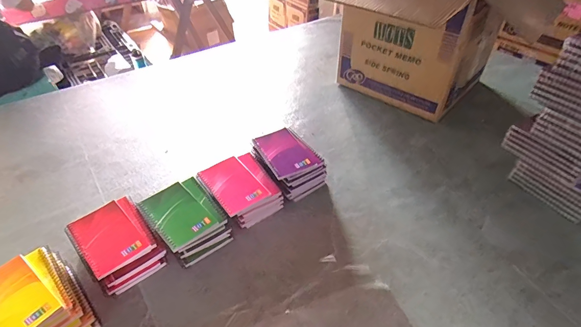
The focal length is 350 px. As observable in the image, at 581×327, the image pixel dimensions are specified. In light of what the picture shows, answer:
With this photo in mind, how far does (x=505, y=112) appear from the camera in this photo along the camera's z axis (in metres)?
0.903

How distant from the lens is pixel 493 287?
525 mm

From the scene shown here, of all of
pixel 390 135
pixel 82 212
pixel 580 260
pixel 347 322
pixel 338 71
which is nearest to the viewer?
pixel 347 322

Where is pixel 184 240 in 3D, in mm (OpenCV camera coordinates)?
(-165, 120, 537)

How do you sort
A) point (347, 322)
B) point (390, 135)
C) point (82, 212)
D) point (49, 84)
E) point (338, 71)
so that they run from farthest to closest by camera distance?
point (49, 84) > point (338, 71) > point (390, 135) > point (82, 212) > point (347, 322)

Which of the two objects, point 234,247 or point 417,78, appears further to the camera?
point 417,78

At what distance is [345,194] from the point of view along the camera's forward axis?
673 millimetres

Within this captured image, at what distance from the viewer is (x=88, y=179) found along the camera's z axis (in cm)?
72.1

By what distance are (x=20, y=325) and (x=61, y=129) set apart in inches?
22.31

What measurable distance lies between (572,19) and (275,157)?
1.533 m

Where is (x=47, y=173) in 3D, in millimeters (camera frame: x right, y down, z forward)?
(-525, 23, 746)

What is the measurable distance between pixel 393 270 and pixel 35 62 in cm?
189.3

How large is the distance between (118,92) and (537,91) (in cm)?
105.6

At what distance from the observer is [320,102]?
3.021ft

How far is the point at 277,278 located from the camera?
53.1cm

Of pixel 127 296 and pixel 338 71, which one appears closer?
pixel 127 296

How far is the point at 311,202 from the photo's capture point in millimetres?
658

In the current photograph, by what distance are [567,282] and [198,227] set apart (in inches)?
23.19

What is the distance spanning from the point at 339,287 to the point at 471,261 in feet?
0.727

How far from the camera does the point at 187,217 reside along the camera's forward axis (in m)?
0.570

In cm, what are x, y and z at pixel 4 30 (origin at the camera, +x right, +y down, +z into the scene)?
(-121.2, -56.1, 146.2)

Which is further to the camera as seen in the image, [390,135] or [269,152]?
[390,135]

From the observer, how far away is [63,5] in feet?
6.031
